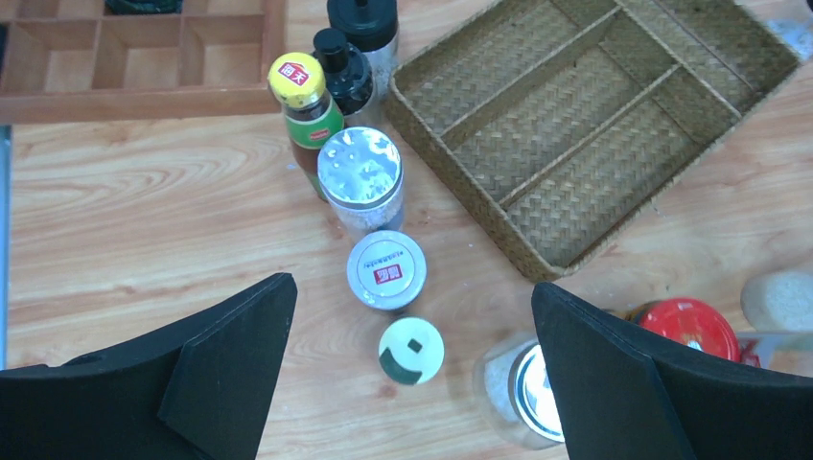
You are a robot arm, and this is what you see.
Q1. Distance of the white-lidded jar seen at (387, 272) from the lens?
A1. Roughly 12.4 inches

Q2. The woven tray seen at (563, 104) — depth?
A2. Roughly 18.1 inches

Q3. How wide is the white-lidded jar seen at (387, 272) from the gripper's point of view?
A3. Roughly 2.4 inches

